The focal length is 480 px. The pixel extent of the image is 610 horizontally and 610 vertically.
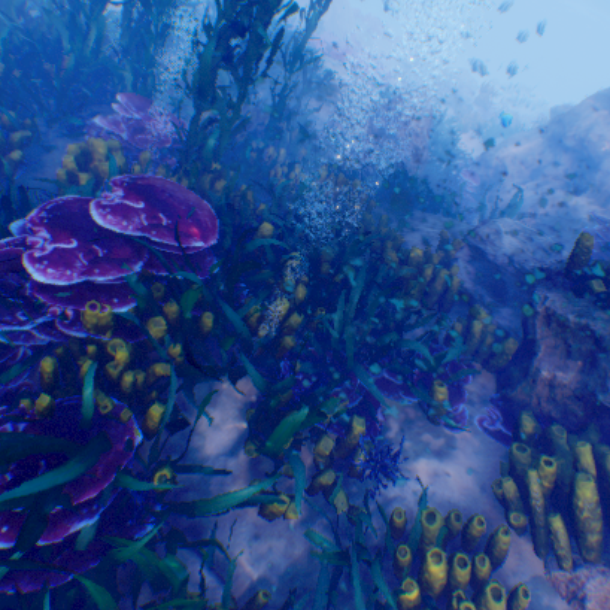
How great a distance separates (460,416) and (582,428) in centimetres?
116

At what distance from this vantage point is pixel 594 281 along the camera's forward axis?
4385mm

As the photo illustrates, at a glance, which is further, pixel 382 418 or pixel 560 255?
pixel 560 255

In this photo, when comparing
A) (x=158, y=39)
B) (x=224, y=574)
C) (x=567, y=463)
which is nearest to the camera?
(x=224, y=574)

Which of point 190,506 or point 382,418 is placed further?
point 382,418

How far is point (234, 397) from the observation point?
15.2 ft

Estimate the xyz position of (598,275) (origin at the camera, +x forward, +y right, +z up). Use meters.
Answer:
(4.55, 2.96, 0.31)

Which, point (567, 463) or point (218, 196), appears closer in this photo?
point (567, 463)

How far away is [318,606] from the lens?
373cm

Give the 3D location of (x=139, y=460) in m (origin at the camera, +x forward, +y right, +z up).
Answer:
(3.93, -1.23, -1.14)

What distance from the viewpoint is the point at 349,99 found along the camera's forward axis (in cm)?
1537

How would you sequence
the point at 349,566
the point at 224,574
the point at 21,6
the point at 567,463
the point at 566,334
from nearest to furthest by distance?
the point at 349,566, the point at 224,574, the point at 567,463, the point at 566,334, the point at 21,6

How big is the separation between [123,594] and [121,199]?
2.96 metres

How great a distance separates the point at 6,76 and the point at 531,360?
7.97m

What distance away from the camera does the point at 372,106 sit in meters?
13.9

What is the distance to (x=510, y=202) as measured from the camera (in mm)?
10407

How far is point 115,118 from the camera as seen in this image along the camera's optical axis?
690 cm

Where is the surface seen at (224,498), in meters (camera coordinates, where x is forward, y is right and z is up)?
(3.64, -0.55, -1.34)

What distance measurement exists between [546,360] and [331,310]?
2279mm

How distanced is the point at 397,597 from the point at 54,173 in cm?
605

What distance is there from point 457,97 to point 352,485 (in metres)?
27.5

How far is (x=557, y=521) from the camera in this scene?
3.79 metres

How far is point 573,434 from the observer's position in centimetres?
453
